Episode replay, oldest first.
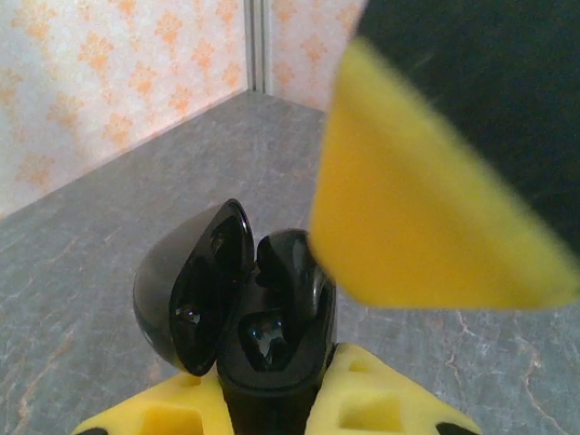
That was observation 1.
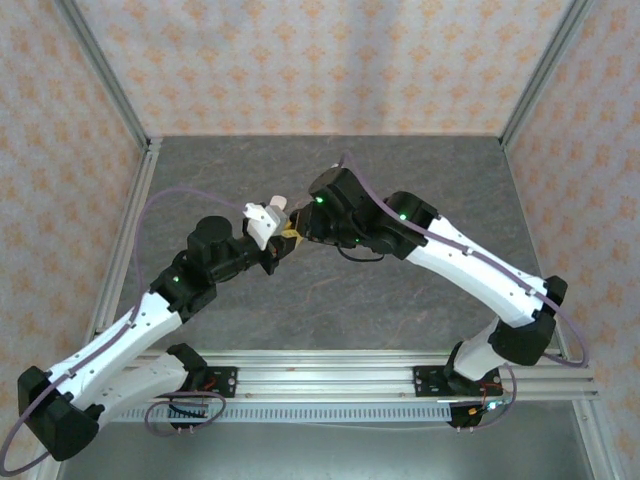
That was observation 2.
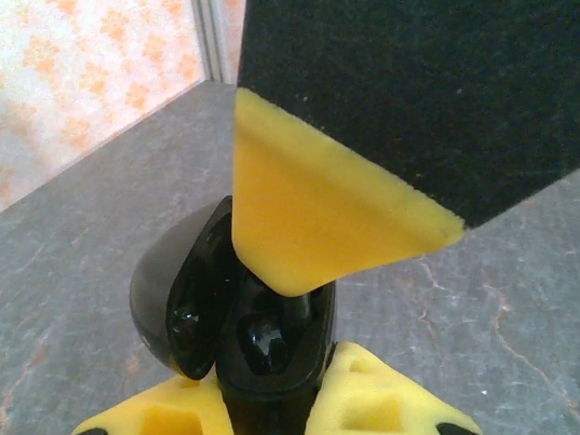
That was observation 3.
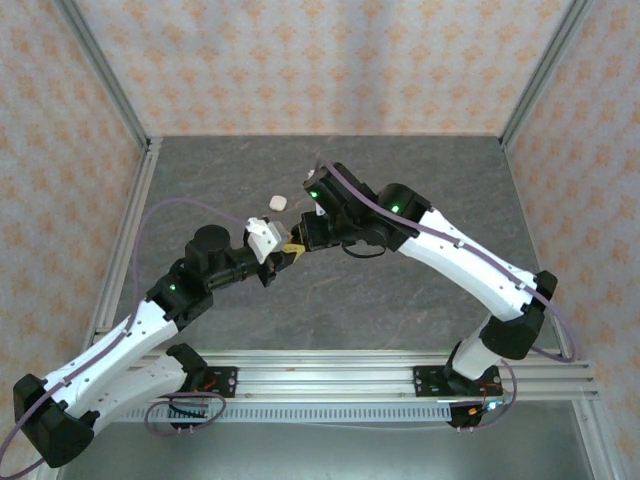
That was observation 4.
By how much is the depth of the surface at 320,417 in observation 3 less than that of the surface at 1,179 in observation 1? 48.5 centimeters.
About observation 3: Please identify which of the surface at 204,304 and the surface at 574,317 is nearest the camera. The surface at 204,304.
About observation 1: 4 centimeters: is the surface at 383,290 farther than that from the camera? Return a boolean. True
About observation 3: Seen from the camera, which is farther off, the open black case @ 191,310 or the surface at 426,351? The surface at 426,351.
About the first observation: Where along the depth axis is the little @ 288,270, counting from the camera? 9.0 centimeters.
